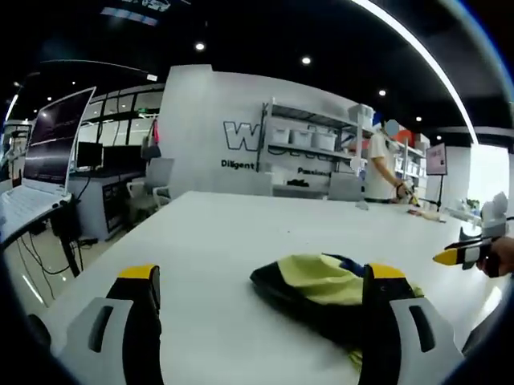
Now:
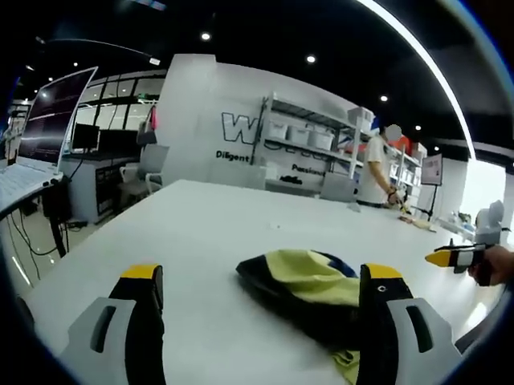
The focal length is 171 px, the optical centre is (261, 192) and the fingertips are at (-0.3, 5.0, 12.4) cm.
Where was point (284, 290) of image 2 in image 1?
[297, 295]
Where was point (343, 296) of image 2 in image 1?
[355, 296]
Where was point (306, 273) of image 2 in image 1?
[318, 277]
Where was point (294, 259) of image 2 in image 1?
[306, 263]
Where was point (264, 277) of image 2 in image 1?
[278, 283]
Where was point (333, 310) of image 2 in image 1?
[346, 311]
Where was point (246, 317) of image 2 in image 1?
[263, 323]
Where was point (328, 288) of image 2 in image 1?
[340, 289]
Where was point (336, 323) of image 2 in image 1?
[350, 323]
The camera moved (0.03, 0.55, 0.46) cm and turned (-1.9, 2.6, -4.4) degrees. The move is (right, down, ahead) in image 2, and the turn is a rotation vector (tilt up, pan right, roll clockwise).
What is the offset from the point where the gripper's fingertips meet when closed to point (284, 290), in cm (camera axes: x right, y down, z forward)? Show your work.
Match in image 1: (297, 295)
Lens distortion: too large to triangulate
Estimated depth ≈ 22.9 cm
Right of the camera ≈ 3.6 cm
Down from the camera ≈ 15.1 cm
From the fingertips = (right, down, depth) - fingertips = (3.6, 15.1, 22.9) - (-0.3, 5.0, 12.4) = (3.9, 10.1, 10.5) cm
Between the fingers? no
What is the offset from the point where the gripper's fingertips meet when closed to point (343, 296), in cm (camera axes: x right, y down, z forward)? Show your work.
Match in image 1: (355, 296)
Lens distortion: too large to triangulate
Estimated depth ≈ 19.4 cm
Right of the camera ≈ 12.1 cm
Down from the camera ≈ 15.3 cm
From the fingertips = (right, down, depth) - fingertips = (12.1, 15.3, 19.4) - (-0.3, 5.0, 12.4) = (12.4, 10.3, 7.0) cm
Between the fingers? no
